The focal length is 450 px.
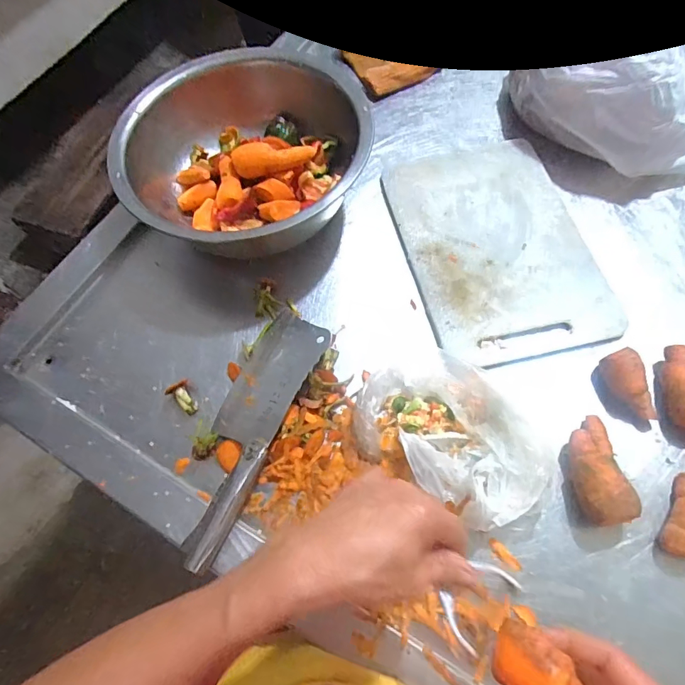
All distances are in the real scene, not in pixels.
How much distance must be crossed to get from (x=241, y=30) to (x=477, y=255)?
2022 millimetres

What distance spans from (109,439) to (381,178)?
51.6 cm

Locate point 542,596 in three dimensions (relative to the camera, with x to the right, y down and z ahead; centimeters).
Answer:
(20.4, 26.0, 46.3)

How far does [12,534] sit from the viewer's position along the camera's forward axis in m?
1.19

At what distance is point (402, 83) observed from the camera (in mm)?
753

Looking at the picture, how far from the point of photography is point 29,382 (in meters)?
0.57

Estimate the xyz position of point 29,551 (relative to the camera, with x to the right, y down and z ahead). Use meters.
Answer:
(-0.823, 0.550, 1.189)

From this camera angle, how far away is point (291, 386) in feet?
1.71

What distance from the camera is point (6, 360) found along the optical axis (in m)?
0.58

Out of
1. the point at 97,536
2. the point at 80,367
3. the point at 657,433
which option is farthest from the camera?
the point at 97,536

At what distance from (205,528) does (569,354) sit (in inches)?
18.47

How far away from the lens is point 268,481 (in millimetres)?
513

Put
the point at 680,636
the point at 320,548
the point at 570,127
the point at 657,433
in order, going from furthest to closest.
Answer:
the point at 570,127 → the point at 657,433 → the point at 680,636 → the point at 320,548

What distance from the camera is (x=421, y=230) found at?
0.64 m

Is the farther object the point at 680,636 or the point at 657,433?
the point at 657,433

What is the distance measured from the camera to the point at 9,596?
115.9cm

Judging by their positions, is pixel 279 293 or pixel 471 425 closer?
pixel 471 425

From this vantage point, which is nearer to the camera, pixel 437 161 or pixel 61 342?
pixel 61 342

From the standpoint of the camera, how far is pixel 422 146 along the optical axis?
713 millimetres

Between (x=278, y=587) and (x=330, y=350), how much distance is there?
0.33 metres

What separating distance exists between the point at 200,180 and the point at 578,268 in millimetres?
542

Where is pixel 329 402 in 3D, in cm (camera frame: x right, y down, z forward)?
(-1.6, 7.2, 54.3)

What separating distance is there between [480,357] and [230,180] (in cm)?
41.3
